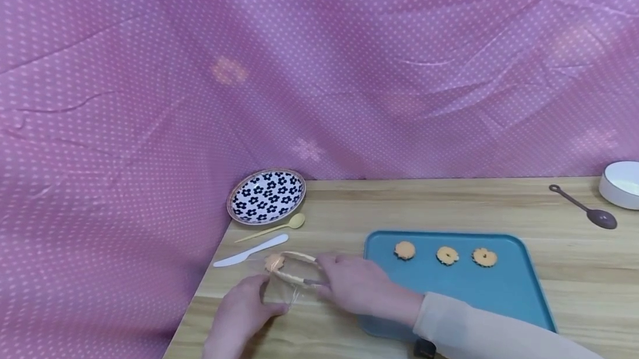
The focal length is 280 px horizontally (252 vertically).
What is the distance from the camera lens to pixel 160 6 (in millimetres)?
471

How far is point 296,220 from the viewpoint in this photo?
26.92 inches

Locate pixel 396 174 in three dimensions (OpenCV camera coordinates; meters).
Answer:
(0.199, -0.015, 0.708)

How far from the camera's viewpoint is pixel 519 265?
48.7 cm

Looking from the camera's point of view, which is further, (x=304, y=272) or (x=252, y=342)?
(x=304, y=272)

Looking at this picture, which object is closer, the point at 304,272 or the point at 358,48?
the point at 358,48

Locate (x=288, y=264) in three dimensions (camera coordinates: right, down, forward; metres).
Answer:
(-0.066, 0.203, 0.614)

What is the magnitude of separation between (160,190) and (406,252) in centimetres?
48.1

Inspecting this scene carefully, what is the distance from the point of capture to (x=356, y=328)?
18.99 inches

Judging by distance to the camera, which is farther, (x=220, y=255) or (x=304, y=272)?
(x=220, y=255)

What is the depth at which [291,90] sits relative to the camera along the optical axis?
0.544m

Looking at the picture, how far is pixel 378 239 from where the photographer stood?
1.923 ft

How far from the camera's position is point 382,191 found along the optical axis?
0.695 meters

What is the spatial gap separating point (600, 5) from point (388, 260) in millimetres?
555

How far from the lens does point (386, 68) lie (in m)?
0.470

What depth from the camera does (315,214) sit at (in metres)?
0.682

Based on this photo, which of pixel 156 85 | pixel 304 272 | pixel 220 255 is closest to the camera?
pixel 156 85

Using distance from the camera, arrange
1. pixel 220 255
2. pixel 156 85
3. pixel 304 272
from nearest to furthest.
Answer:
pixel 156 85, pixel 304 272, pixel 220 255

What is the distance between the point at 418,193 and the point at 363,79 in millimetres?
327

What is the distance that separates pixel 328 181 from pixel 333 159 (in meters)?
0.094

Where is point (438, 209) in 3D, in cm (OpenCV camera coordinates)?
(26.7, 7.4, 60.9)

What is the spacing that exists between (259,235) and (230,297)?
0.222 m

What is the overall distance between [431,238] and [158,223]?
51.6 centimetres
